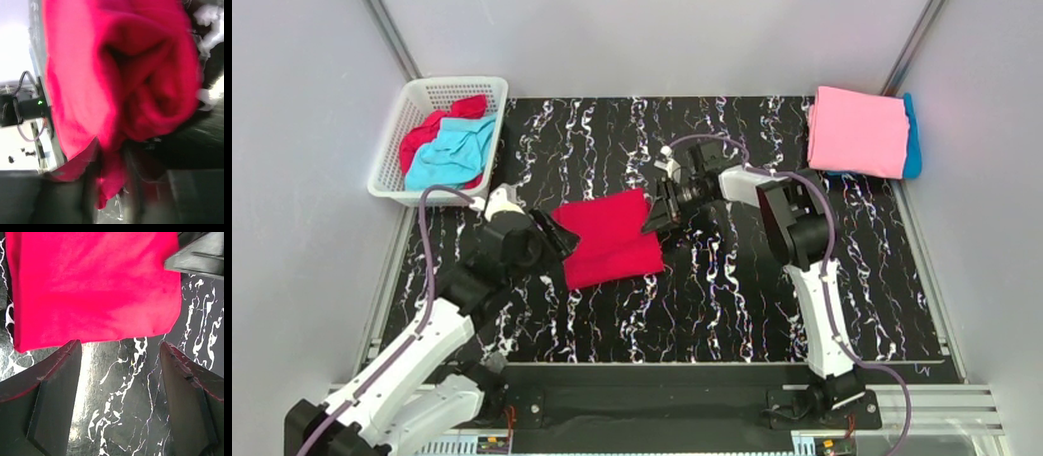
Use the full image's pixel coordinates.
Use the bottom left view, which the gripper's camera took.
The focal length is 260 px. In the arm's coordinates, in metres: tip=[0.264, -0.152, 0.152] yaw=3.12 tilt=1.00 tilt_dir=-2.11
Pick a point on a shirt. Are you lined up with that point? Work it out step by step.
Shirt: pixel (91, 253)
Where the gripper would land if it went straight down: (43, 328)
Error right in the image ≈ 0.049 m
Error up in the image ≈ 0.077 m
Image right, in the arm's axes = (cos(yaw), sin(yaw)) = (cos(3.12), sin(3.12)) = (-1.000, 0.022)
Image up, in the arm's axes = (-sin(yaw), cos(yaw)) = (-0.022, -1.000)
Move = error right × image right + error up × image up = 0.049 × (-1.000, 0.022) + 0.077 × (-0.022, -1.000) = (-0.051, -0.076) m
Goal = tip + move = (0.264, -0.152) + (-0.051, -0.076) = (0.213, -0.228) m
Distance to move = √((-0.051)² + (-0.076)²) = 0.092 m
Lined up (within 0.02 m)? 0.092 ≥ 0.02, so no
